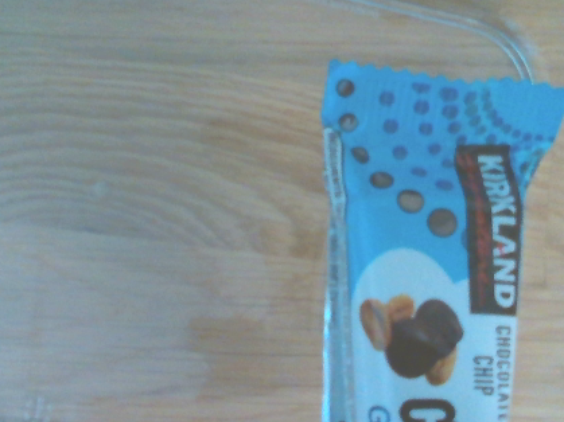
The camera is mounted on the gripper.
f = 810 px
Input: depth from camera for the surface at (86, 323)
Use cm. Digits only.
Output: 23.1
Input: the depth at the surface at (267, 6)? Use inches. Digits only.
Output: 9.9
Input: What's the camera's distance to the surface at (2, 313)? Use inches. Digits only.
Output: 9.0
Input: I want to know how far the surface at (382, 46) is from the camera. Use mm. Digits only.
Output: 254
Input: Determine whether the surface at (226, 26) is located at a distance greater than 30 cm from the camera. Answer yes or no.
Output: no
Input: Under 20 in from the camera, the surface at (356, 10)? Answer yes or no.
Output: yes
